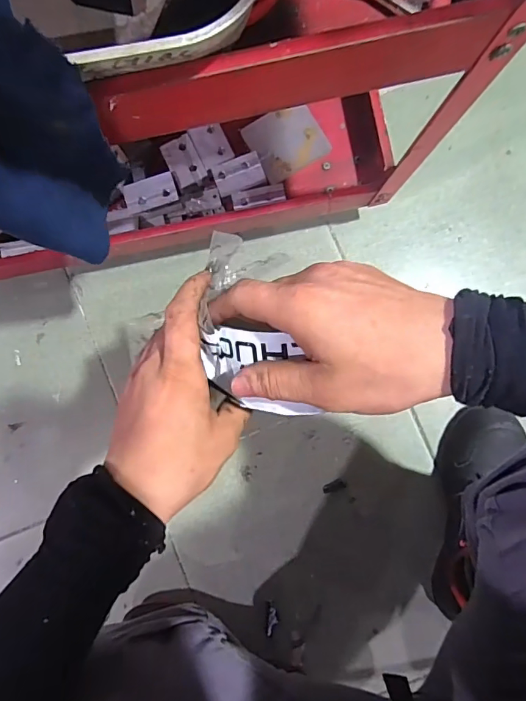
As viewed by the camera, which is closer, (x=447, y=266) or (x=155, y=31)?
(x=155, y=31)

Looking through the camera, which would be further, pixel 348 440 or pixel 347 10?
pixel 348 440

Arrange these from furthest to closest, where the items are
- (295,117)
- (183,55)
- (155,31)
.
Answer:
(295,117) → (155,31) → (183,55)

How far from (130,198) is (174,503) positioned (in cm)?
45.7

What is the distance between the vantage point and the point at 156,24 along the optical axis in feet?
0.99

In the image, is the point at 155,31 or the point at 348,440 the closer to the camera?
the point at 155,31

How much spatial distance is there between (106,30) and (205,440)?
29.0 cm

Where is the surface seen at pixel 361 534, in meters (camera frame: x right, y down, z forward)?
(0.141, 0.268, 0.683)

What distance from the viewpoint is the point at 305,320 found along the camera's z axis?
0.24 metres

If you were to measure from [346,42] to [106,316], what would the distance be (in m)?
0.52

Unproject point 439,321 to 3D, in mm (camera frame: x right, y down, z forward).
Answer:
(86, -15, 227)

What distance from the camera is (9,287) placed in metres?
0.68

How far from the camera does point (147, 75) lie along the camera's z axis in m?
0.28

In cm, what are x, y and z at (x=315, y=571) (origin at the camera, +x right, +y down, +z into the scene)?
(7.5, 32.4, 68.4)

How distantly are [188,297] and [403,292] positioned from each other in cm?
13.0

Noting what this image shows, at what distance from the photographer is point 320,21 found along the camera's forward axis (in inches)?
13.44

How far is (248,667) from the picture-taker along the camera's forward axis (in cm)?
33.8

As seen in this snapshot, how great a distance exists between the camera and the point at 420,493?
687mm

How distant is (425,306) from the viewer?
23.4 centimetres

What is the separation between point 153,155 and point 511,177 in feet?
1.76

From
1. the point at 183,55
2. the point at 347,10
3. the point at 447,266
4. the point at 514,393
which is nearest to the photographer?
the point at 514,393

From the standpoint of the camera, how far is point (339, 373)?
23.7 cm

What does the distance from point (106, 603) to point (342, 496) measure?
0.47 meters
